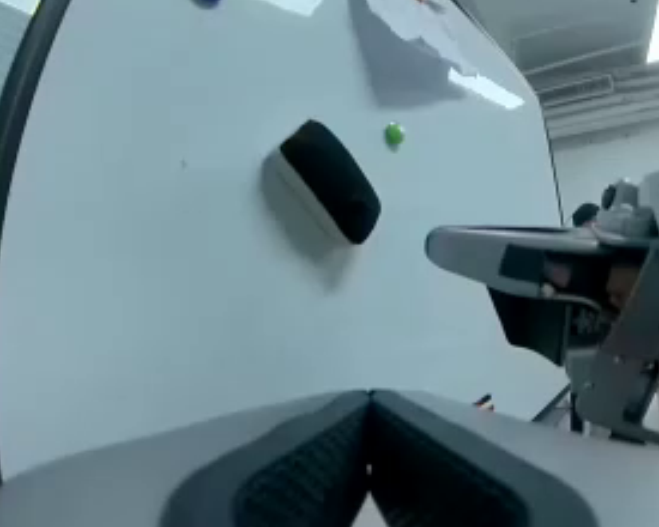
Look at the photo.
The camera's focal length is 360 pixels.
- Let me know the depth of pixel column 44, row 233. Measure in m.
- 0.183 m
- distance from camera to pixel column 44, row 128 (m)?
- 0.183 m
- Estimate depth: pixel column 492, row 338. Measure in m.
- 0.531 m
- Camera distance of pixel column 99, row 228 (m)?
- 0.205 m
